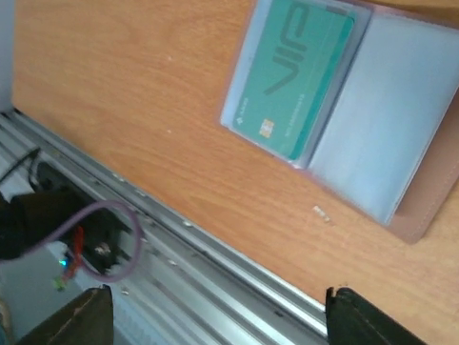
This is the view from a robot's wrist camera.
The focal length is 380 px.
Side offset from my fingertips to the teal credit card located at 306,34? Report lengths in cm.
right 4.9 cm
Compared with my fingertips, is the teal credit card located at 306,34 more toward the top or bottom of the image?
top
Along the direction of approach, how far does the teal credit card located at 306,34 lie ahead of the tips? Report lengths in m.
0.155 m
